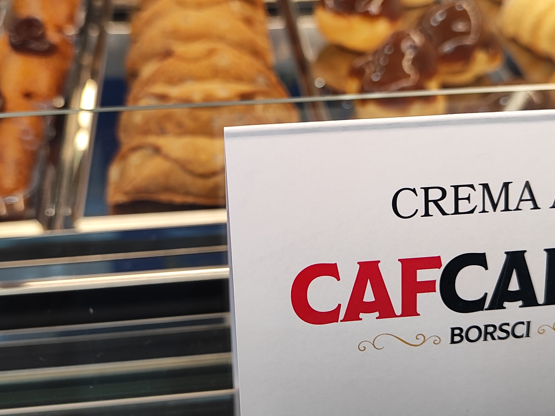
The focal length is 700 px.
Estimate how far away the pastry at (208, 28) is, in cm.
36.4
